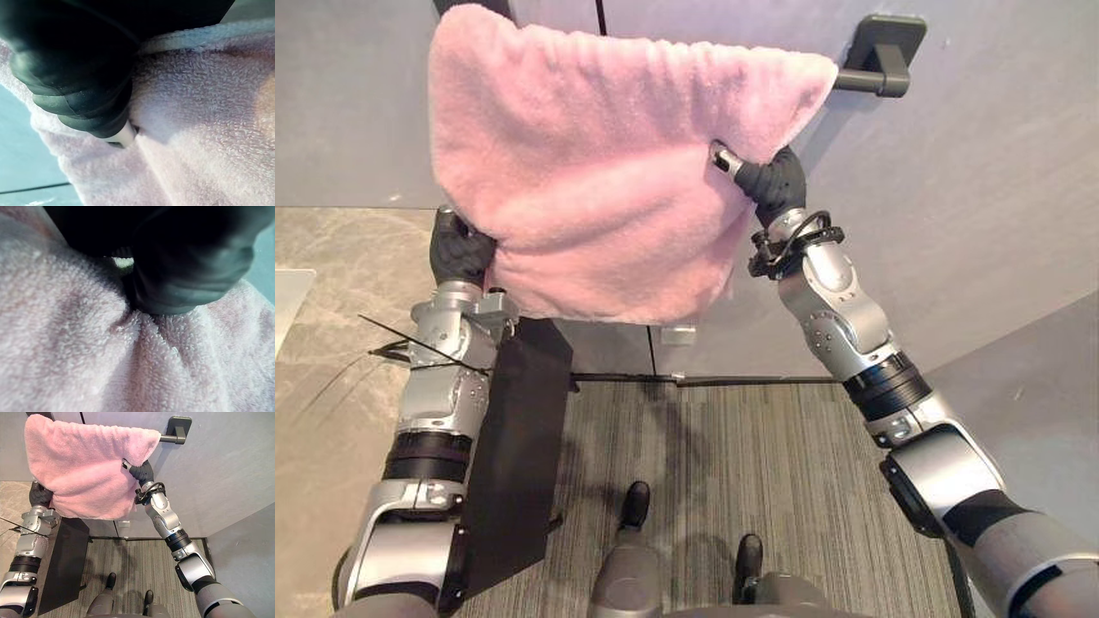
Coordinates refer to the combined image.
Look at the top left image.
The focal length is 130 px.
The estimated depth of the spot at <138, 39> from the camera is 7cm.
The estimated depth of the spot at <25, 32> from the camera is 4cm.
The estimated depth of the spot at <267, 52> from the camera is 8cm.
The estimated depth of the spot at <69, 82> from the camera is 5cm.
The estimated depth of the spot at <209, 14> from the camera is 7cm.
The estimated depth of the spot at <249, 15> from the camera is 8cm.
